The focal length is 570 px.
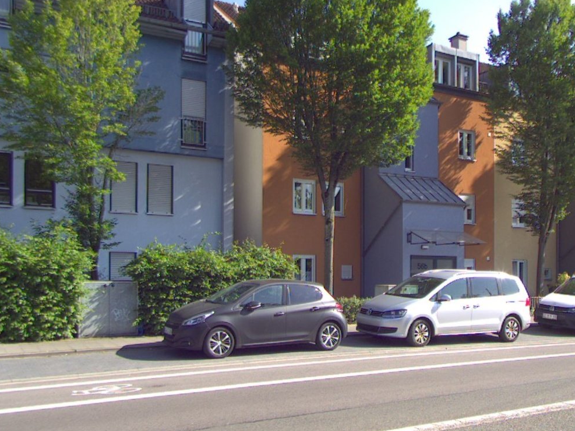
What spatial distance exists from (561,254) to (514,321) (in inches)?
568

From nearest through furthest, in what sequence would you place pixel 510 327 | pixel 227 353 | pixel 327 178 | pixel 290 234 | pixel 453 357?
pixel 453 357 → pixel 227 353 → pixel 510 327 → pixel 327 178 → pixel 290 234

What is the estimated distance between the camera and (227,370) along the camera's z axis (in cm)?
910

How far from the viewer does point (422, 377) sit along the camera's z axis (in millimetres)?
8033

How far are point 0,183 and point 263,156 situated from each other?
28.3 ft

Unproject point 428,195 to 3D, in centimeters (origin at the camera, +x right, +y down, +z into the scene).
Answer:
(512, -66, 2096)

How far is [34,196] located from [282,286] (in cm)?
1231

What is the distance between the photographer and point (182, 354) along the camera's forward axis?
35.4 ft

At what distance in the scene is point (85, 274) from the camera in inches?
580

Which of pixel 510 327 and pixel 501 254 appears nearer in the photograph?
pixel 510 327

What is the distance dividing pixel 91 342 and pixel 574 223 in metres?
22.9

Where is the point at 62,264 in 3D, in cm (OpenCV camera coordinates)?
(-496, 103, 1261)

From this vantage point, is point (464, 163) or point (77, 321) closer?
point (77, 321)

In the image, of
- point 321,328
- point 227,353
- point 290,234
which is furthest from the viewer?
point 290,234

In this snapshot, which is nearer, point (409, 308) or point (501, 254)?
point (409, 308)

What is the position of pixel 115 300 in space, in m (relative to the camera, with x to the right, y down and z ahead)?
(-4.11, 1.95, 13.55)

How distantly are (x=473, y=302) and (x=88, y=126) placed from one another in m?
10.4

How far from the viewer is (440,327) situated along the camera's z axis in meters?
13.5

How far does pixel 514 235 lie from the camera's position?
86.6ft

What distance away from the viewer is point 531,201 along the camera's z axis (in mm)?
23327

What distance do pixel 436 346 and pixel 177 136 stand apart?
34.0 feet

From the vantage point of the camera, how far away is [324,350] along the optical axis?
11745mm

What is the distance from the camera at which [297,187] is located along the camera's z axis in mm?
25486
